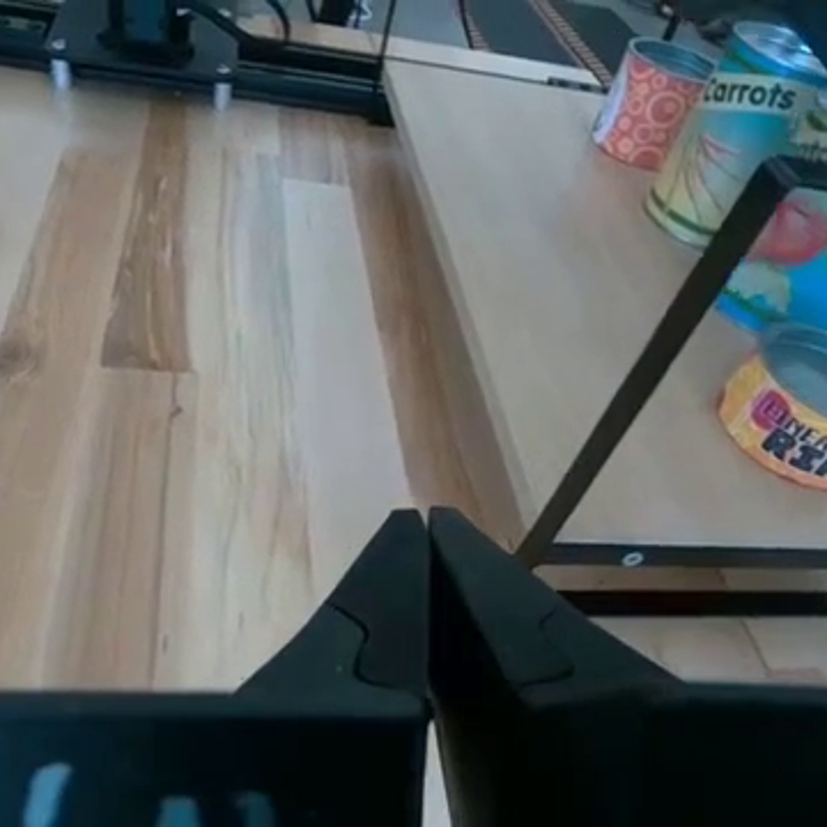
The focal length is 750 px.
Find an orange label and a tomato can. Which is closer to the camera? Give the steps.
Orange label: at (798, 444), depth ≈ 28.4 cm
Tomato can: at (665, 72), depth ≈ 44.2 cm
Comparison: 28.4 < 44.2
Closer: orange label
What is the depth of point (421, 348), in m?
0.381
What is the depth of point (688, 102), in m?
0.446
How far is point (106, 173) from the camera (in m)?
0.434
